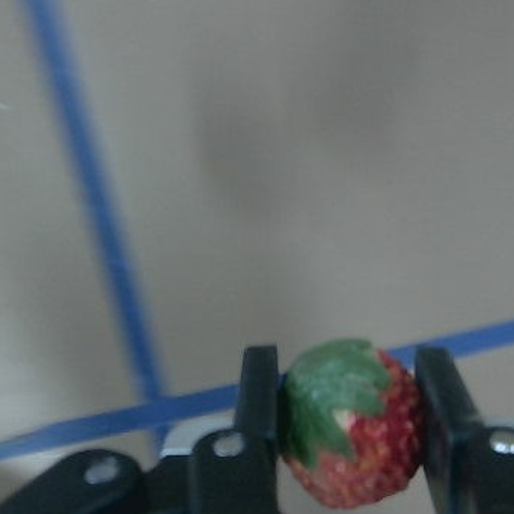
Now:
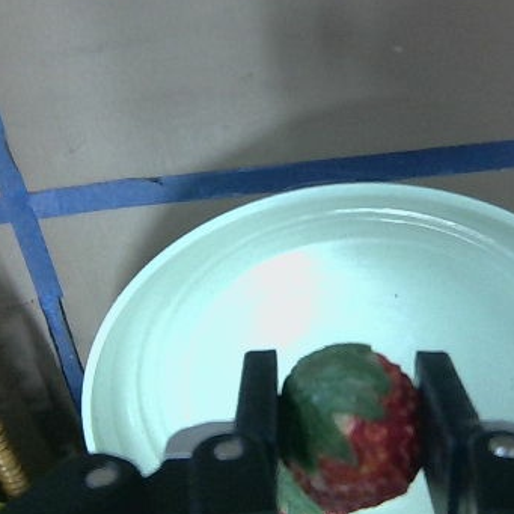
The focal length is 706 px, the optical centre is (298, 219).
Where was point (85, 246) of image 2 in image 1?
out of view
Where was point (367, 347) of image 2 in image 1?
moved
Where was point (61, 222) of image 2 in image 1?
out of view
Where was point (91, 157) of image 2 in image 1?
out of view
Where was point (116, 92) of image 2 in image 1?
out of view
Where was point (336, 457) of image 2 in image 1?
moved
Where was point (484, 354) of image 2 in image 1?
out of view
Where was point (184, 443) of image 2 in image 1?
on the gripper
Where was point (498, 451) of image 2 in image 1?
on the gripper
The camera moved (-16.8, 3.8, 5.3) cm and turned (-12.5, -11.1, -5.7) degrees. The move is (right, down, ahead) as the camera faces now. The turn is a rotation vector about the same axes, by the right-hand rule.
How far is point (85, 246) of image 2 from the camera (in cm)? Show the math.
Same point in image 1: out of view, so can't triangulate
Depth: about 24.6 cm
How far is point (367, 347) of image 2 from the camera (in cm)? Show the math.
Same point in image 1: it moved, so can't triangulate
Depth: about 14.5 cm
